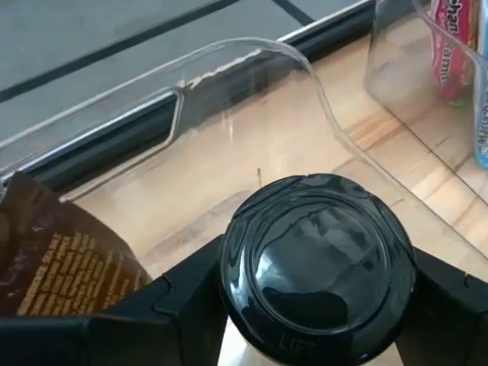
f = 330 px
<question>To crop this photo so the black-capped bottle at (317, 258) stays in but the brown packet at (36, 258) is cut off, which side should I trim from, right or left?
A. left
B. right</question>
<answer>A</answer>
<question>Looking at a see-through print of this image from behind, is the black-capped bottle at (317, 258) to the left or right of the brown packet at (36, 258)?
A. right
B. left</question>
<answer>B</answer>
